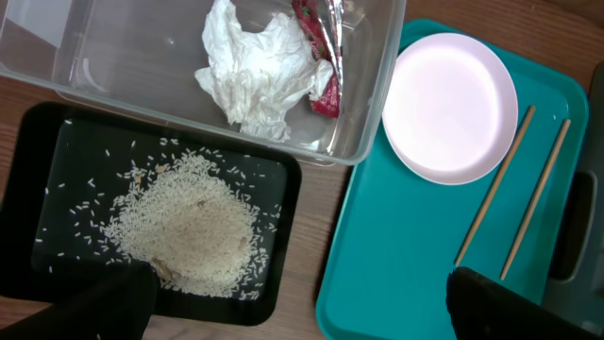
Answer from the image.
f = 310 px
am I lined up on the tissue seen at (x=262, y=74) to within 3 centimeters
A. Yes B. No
B
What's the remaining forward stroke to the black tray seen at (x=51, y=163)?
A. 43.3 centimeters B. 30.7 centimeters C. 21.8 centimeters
C
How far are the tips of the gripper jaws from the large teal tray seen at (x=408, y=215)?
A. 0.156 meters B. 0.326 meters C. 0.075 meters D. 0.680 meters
B
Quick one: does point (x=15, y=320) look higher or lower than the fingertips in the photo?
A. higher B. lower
B
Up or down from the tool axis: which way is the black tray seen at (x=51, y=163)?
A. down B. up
A
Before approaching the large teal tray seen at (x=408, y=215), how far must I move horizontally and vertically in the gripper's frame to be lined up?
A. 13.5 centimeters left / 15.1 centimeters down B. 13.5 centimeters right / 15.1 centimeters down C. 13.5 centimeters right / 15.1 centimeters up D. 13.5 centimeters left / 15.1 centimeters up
B
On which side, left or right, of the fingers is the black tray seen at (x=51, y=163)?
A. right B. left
B
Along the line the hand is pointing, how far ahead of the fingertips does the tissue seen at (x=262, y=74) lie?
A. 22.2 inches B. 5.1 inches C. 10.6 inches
C
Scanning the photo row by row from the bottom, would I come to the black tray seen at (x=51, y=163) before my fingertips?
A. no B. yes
A
